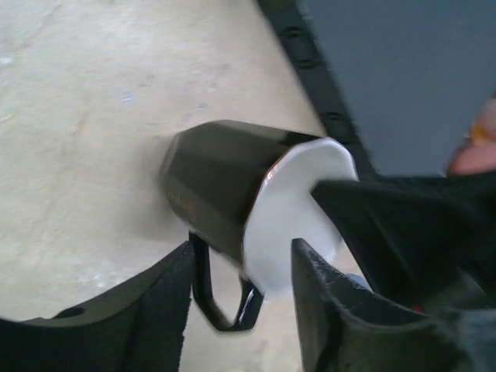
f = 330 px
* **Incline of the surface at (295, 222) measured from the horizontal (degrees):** 10
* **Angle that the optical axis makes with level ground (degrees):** 56
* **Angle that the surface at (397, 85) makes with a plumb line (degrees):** 89
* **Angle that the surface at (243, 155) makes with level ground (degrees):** 83
